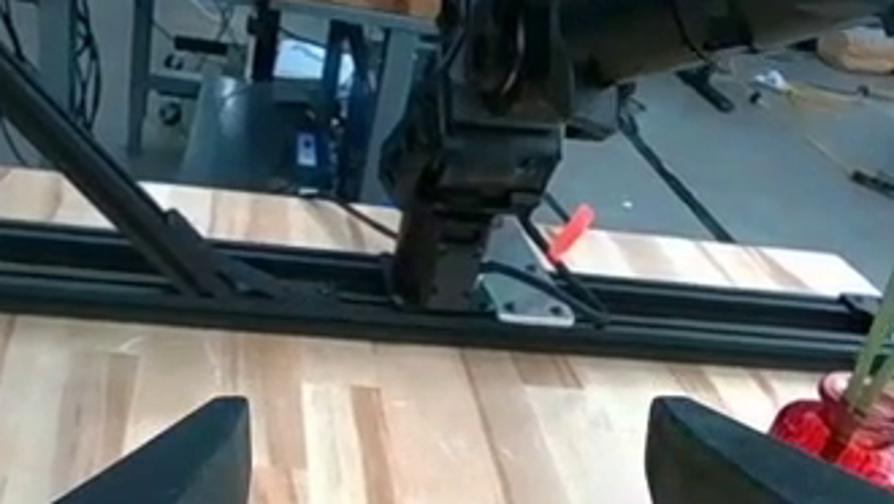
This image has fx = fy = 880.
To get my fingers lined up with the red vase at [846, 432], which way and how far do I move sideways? Right 154 mm
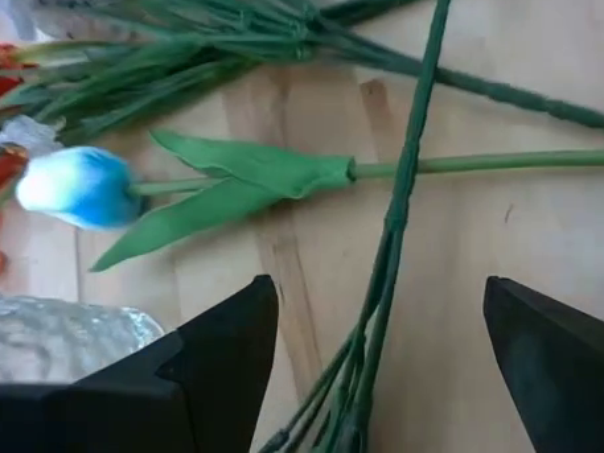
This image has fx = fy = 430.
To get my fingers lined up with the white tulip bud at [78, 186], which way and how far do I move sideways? Left 110 mm
